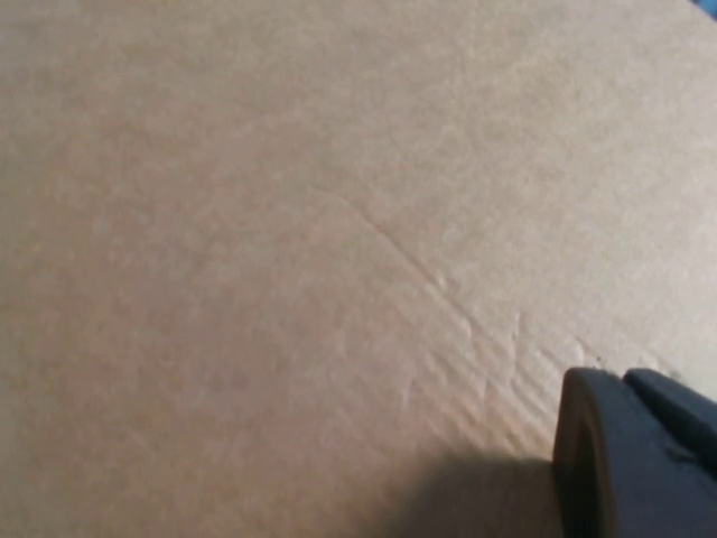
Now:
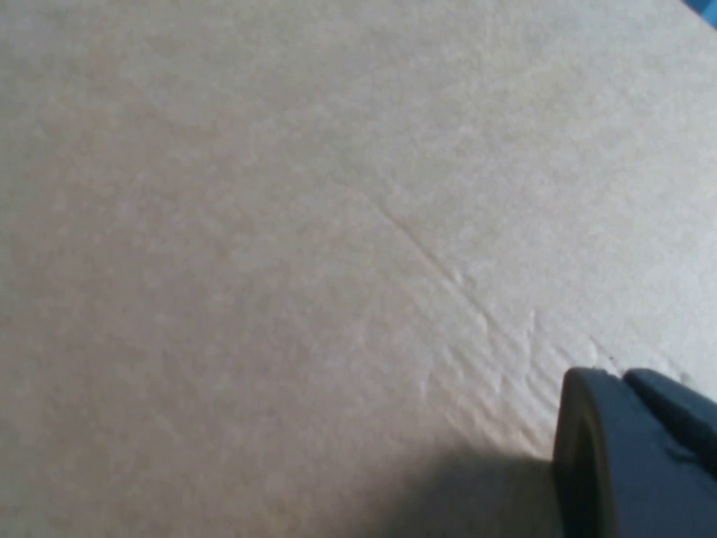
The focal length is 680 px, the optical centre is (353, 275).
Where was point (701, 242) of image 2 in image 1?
[692, 236]
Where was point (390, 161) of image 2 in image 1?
[371, 164]
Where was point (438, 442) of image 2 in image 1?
[421, 450]
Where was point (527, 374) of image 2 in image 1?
[512, 378]
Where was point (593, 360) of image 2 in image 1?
[580, 361]
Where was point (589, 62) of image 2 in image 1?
[577, 54]
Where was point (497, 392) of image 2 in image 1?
[482, 398]
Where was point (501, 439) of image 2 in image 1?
[485, 446]
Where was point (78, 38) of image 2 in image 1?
[52, 50]
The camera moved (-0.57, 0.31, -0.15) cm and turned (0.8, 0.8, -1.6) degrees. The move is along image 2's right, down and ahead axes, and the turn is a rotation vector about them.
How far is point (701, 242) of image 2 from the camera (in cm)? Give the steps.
Match in image 1: (692, 236)
Lens distortion: small
Without the rotation = (692, 236) rotated by (-0.8, -0.8, 1.6) degrees = (681, 255)
Shift in x = 681 - 701 = -20 px
Pixels from centre = 681 - 353 = 328 px
Depth = (focal length * move right - pixels from centre * move ahead) / shift = (680 * (-0.57) - 328 * (-0.15)) / (-20) = (-387.6 - (-49.2)) / (-20) = -338.4 / (-20) = 16.9 cm
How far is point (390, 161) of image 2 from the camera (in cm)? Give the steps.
Match in image 1: (371, 164)
Lens distortion: small
Without the rotation = (371, 164) rotated by (-0.8, -0.8, 1.6) degrees = (364, 174)
Shift in x = 364 - 390 = -26 px
Pixels from centre = 364 - 353 = 11 px
Depth = (focal length * move right - pixels from centre * move ahead) / shift = (680 * (-0.57) - 11 * (-0.15)) / (-26) = (-387.6 - (-1.65)) / (-26) = -385.95 / (-26) = 14.8 cm
